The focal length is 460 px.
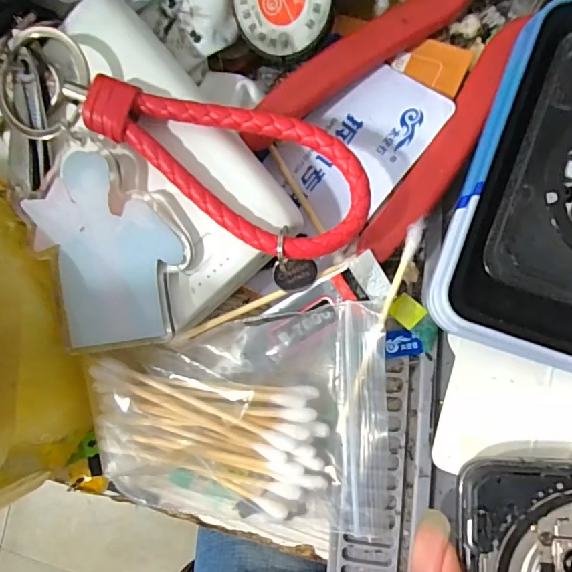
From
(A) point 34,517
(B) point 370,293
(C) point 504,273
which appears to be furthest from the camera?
(A) point 34,517

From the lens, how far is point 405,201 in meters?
0.149

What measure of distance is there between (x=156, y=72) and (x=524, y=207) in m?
0.117

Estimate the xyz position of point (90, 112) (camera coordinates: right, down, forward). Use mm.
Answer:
(-57, -49, 138)

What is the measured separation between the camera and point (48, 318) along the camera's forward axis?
0.143 metres

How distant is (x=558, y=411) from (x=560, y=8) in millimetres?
113

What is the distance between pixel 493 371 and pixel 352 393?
43 millimetres

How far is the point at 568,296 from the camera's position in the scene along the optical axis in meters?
0.129

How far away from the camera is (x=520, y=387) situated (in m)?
0.140

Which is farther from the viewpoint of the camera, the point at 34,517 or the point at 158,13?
the point at 34,517

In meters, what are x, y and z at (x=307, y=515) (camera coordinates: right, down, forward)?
(0.007, 0.080, 0.152)

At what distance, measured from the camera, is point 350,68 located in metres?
0.159

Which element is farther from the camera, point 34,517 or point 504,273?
point 34,517

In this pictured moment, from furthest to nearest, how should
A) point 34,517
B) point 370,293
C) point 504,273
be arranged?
point 34,517 > point 370,293 > point 504,273

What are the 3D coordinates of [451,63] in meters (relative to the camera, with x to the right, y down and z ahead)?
(0.054, -0.071, 0.162)

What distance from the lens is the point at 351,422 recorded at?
14.7 centimetres

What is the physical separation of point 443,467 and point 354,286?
6.2cm

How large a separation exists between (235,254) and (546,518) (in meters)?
0.115

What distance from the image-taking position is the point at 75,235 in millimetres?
141

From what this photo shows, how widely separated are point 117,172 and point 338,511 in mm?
131

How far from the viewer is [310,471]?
149mm

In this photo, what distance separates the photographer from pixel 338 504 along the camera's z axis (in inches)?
5.85

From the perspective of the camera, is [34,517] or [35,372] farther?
[34,517]
